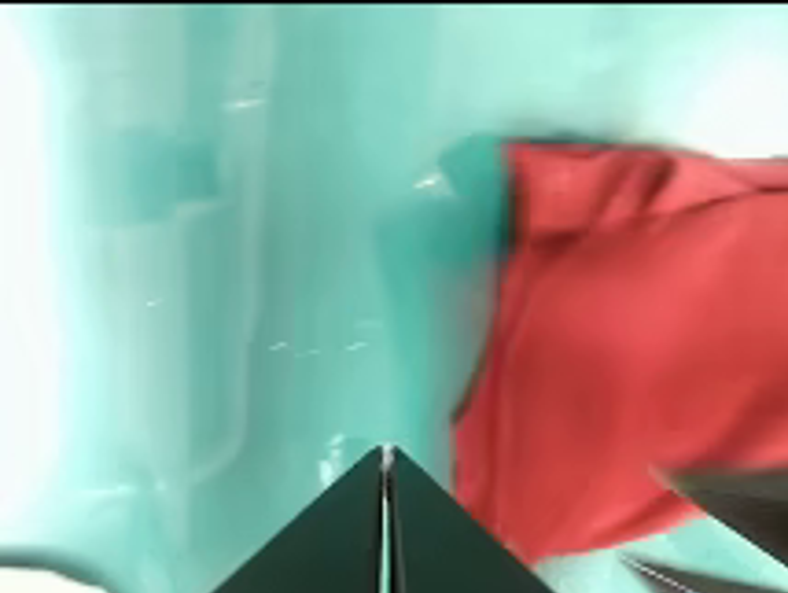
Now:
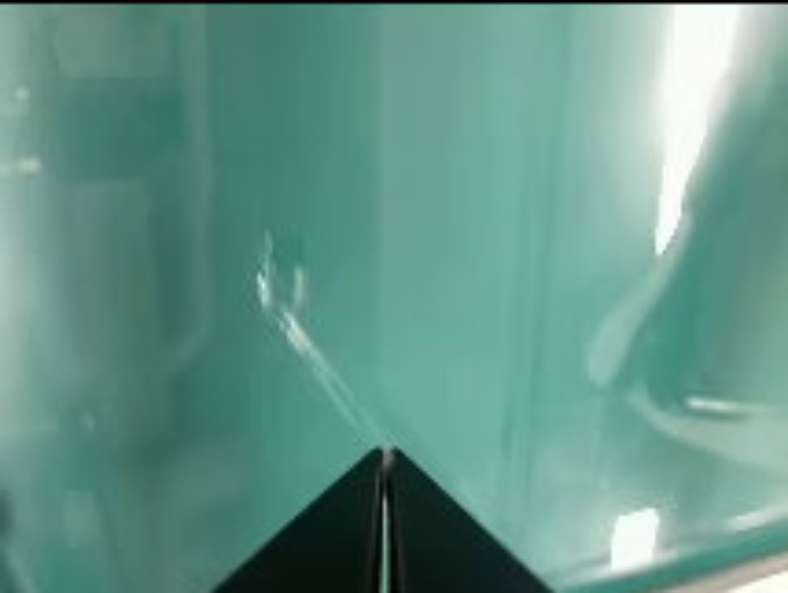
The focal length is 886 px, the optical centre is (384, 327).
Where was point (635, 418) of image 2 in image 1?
out of view
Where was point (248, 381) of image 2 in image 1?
out of view
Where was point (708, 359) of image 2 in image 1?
out of view
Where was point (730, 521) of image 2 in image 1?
out of view
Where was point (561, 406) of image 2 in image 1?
out of view
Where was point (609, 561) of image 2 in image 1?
out of view
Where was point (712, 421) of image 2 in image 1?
out of view
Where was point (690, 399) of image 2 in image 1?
out of view
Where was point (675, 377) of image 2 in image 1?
out of view
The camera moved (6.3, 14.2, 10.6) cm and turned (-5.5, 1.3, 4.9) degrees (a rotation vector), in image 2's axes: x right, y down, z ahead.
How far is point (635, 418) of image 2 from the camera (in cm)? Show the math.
Same point in image 1: out of view, so can't triangulate
Depth by eye ≈ 43.2 cm
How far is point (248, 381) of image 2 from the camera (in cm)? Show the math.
Same point in image 1: out of view, so can't triangulate
Depth by eye ≈ 35.1 cm
